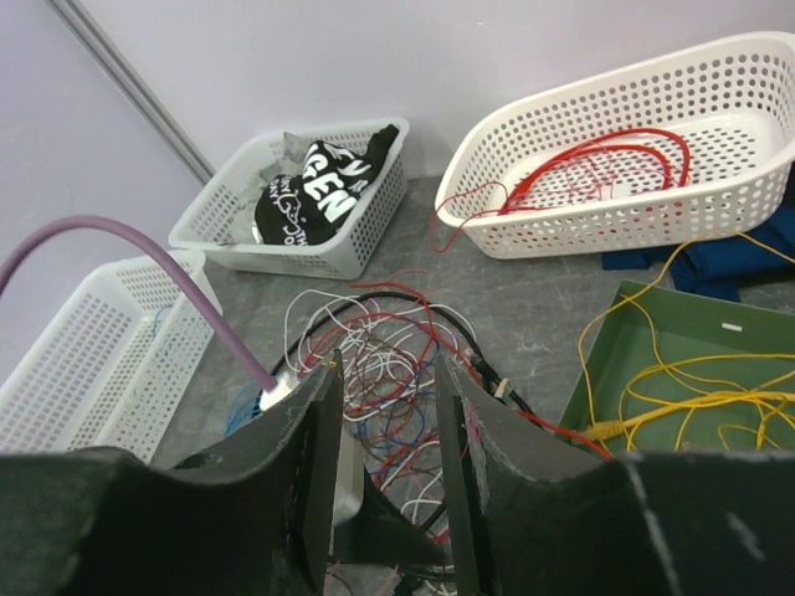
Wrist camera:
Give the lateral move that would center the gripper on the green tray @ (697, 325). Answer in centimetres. right by 27.1 cm
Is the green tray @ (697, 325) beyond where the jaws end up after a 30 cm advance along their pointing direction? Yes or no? no
